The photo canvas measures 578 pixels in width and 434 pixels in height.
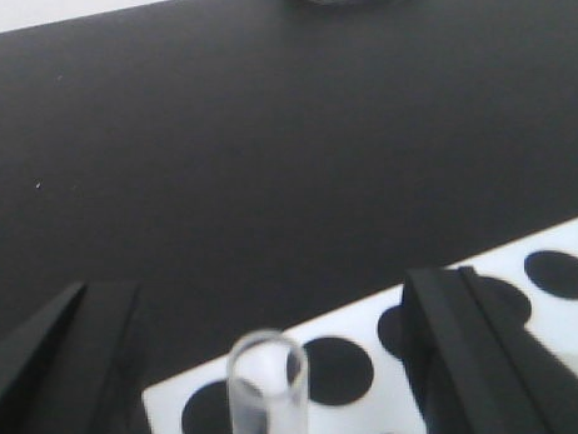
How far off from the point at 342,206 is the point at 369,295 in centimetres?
7.3

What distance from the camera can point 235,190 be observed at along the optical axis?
0.40 meters

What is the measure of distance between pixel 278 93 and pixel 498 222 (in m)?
0.21

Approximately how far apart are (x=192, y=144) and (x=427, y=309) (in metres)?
0.36

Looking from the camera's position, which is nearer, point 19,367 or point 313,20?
point 19,367

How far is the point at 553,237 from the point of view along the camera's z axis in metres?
0.22

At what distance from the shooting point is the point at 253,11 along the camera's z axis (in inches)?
24.73

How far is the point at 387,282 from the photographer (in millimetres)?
337

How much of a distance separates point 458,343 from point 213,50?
508 millimetres

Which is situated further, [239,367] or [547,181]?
[547,181]

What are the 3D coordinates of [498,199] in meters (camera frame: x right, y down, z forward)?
(0.129, -0.011, 0.388)

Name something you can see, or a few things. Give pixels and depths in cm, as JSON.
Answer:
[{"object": "plate", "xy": [340, 427], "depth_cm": 16.7}, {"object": "wrists", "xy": [84, 388], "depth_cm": 8.7}]

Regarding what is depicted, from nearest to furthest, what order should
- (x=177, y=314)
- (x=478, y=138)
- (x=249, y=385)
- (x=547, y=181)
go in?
1. (x=249, y=385)
2. (x=177, y=314)
3. (x=547, y=181)
4. (x=478, y=138)

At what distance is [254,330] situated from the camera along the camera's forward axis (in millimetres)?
312

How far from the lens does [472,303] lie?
0.10 metres

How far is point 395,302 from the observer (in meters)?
0.20

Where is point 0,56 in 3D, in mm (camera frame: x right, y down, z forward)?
(-265, -147, 553)

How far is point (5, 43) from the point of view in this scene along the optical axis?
1.886 ft
